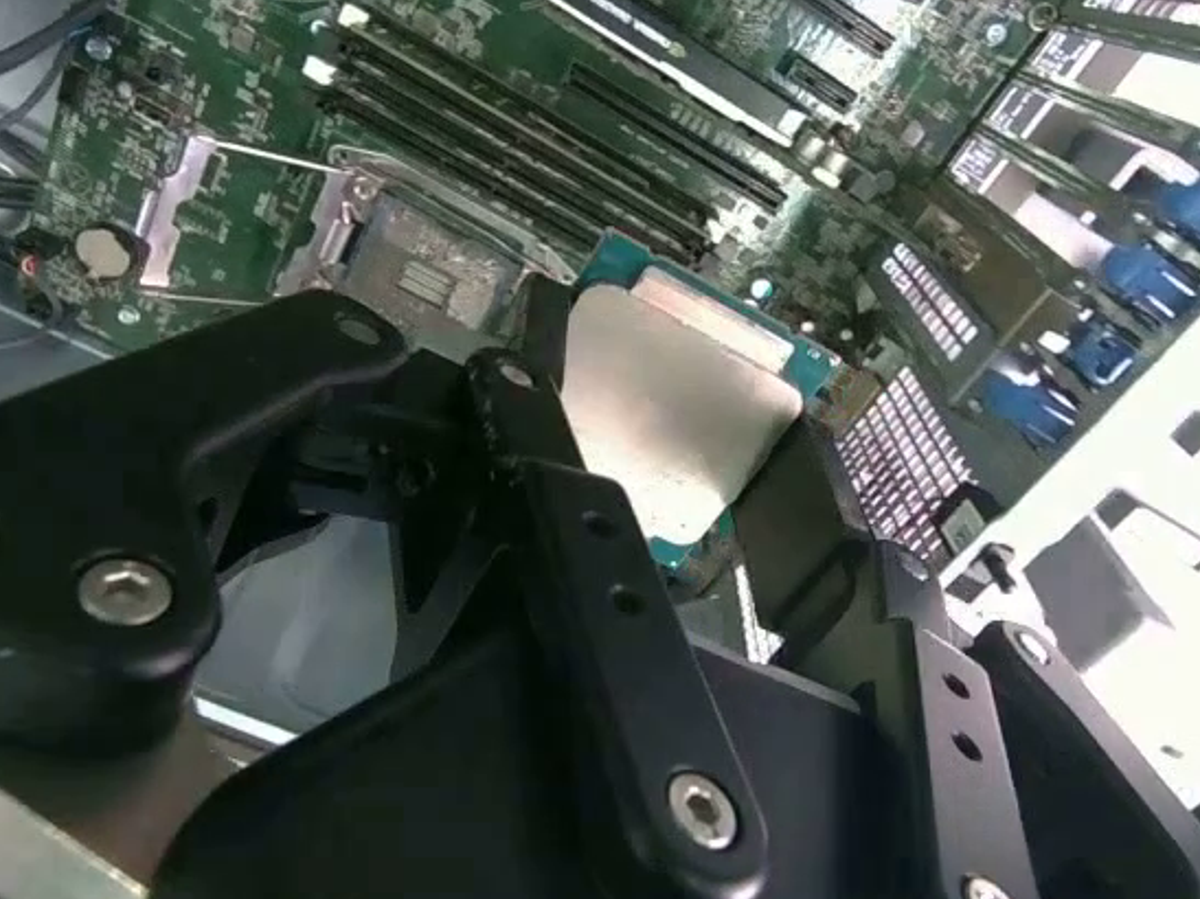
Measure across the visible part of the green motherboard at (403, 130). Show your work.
True span ~ 33.4 cm
Opposite edges: (55, 130), (970, 130)
Span in the image = 970 - 55 = 915 px
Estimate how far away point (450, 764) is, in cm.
6.5
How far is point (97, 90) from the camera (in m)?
0.309
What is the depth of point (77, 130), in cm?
31.6
